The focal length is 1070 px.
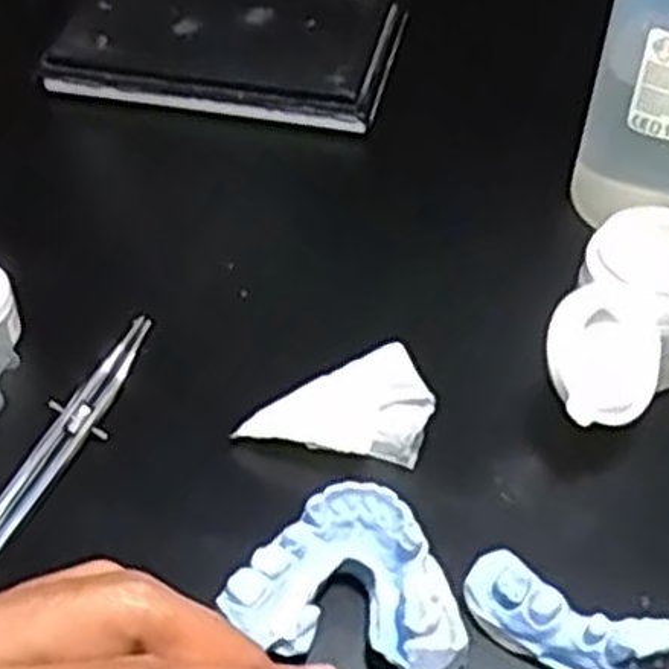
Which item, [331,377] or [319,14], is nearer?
[331,377]

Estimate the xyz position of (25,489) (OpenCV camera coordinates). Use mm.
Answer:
(-100, 50, 341)

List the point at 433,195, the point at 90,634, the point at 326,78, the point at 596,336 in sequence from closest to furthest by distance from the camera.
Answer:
the point at 90,634, the point at 596,336, the point at 326,78, the point at 433,195

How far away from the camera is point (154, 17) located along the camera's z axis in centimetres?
49.7

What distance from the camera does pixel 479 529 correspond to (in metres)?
0.34

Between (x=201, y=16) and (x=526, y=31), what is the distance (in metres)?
0.17

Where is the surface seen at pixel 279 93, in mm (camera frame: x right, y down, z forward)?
(-24, -105, 473)

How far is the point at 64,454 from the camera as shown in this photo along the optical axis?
0.35m

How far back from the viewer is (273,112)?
47.2 centimetres

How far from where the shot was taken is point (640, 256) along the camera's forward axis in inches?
14.01

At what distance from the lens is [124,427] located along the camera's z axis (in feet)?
1.20

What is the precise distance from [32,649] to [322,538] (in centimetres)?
11.9

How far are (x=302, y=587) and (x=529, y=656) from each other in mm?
68

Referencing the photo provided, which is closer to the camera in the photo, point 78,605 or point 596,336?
point 78,605

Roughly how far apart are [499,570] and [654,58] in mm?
183

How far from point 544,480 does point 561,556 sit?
30 mm

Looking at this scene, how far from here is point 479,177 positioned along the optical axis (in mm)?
563

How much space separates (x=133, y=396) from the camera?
14.71 inches

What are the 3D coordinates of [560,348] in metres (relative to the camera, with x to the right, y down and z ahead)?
(0.068, 0.004, 0.330)

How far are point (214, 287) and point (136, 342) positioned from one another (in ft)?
0.14

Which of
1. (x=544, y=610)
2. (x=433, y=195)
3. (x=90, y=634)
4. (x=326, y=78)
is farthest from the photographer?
(x=433, y=195)

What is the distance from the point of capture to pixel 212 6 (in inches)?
19.83

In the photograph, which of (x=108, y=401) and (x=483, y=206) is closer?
(x=108, y=401)
